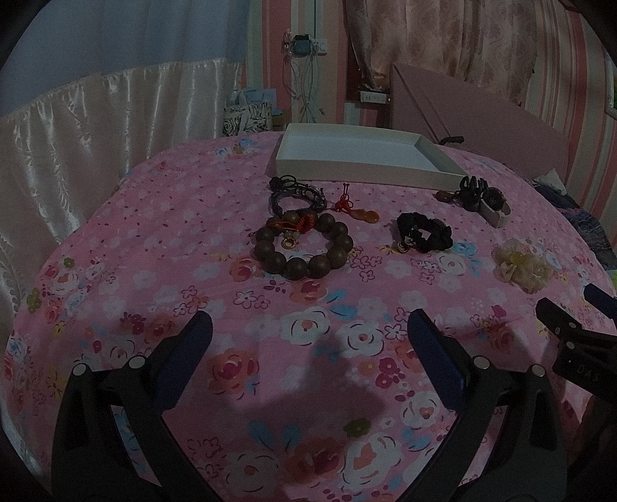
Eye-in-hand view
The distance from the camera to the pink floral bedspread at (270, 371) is 14.2 centimetres.
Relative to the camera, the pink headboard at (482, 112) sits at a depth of 100.4 centimetres.
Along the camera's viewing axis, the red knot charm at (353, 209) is 29.2 centimetres out.
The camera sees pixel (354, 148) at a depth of 46.7 centimetres.
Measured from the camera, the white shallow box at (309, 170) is 33.9 centimetres away.
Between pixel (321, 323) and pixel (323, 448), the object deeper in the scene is pixel (321, 323).
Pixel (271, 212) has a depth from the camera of 28.3 centimetres.
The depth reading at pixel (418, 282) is 19.9 centimetres.
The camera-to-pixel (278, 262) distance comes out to 20.6 centimetres.
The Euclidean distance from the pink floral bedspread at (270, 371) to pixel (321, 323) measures 5.2 centimetres.
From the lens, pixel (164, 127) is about 50.5 centimetres away.
